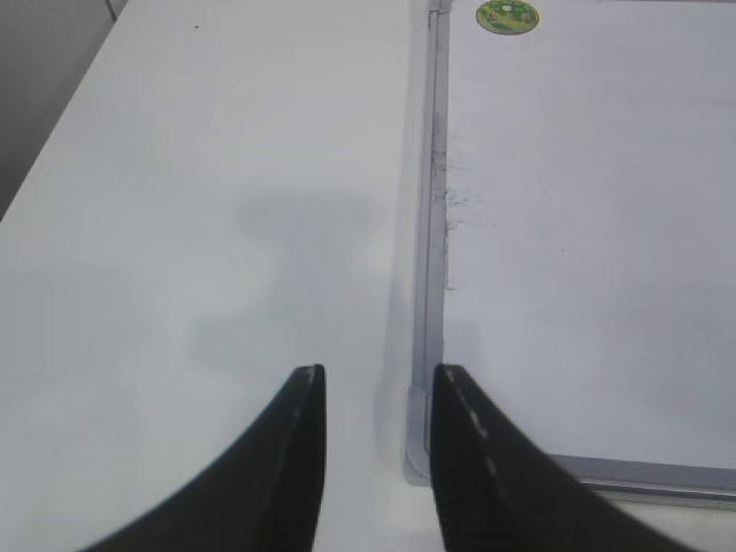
### Depth of the spot at pixel (68, 25) minus depth of the spot at pixel (327, 293)? I need it in mm.
Approx. 190 mm.

### Let me know whether the spot at pixel (91, 123) is farther from the camera than 200 mm.
Yes.

### So how far away from us is the spot at pixel (152, 169) in this picture? I need it in mm.
Approx. 432 mm.

### Where along the depth axis is the spot at pixel (420, 346), counting from the camera? I need it in mm.
Approx. 336 mm.

### Tell me the distance from the camera to the spot at pixel (59, 523). I need it in mm.
Approx. 291 mm.

### Quick one: depth of the spot at pixel (729, 120)? I need it in mm.
Approx. 432 mm.

### Measure how far the spot at pixel (91, 123) and the spot at pixel (59, 523) are from each other. I need it in mm.
Approx. 308 mm.

